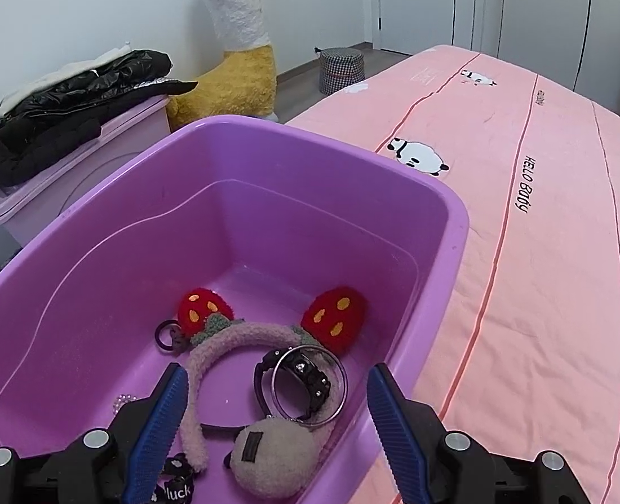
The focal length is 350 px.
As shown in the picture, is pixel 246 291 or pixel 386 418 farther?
pixel 246 291

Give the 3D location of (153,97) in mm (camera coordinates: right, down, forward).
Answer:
(-487, -516, 962)

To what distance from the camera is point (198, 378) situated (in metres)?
0.299

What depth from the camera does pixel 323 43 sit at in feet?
7.603

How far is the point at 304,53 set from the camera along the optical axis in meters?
2.217

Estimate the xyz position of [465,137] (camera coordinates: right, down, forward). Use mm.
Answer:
(317, -237, 631)

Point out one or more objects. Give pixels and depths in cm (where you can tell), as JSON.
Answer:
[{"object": "pink bedsheet", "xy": [585, 301]}, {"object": "purple plastic tub", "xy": [332, 144], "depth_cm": 26.7}, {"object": "black hair tie", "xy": [166, 331]}, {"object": "silver bangle", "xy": [310, 380]}]

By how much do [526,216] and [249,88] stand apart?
1.290 meters

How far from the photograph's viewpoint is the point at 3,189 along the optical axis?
0.702 metres

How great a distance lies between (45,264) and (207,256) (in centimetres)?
18.8

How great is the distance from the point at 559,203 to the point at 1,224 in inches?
50.85

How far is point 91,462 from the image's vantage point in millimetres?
57

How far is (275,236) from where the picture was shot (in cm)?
35.9

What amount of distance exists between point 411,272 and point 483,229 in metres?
0.256

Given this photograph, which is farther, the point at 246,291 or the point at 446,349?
the point at 246,291

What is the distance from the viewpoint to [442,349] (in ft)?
1.126

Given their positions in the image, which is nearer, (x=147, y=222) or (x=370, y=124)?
(x=147, y=222)

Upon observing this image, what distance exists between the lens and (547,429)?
272 mm
